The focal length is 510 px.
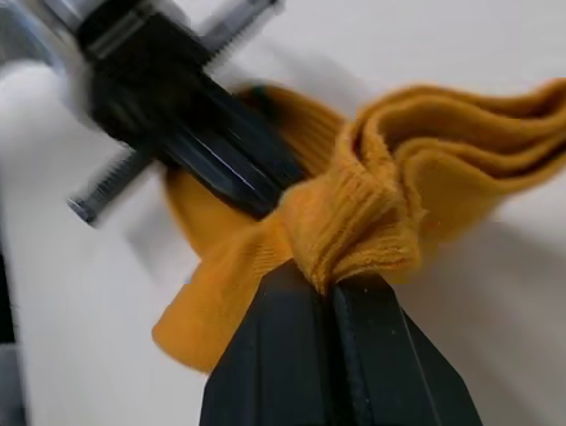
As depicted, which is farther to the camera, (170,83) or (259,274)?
(170,83)

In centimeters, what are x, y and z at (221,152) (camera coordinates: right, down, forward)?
(-2.3, -2.2, 18.3)

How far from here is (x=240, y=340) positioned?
69 millimetres

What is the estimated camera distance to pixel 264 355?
0.065 m

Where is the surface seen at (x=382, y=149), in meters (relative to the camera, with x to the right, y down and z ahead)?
(0.017, -0.011, 0.086)

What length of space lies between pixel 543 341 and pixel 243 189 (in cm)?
10.4

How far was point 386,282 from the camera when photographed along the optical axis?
0.080 meters

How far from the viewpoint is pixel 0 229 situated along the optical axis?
27.9cm

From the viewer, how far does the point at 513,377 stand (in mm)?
137

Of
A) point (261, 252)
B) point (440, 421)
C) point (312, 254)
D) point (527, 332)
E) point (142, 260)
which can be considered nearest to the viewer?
point (440, 421)

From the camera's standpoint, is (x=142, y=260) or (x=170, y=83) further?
(x=142, y=260)

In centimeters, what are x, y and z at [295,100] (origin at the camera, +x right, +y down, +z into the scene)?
(0.5, -4.5, 20.5)

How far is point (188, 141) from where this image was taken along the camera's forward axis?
187 millimetres

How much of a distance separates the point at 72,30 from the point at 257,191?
0.250 feet

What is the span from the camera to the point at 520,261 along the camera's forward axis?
0.153 m

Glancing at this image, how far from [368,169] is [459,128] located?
25 mm

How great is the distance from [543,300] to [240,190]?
4.00 inches

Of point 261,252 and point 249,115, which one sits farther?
point 249,115

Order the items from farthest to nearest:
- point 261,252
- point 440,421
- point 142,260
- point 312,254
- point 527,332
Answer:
point 142,260, point 527,332, point 261,252, point 312,254, point 440,421

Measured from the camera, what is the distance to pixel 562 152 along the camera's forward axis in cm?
9.6

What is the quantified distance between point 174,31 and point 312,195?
0.107 meters

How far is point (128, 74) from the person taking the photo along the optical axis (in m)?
0.173
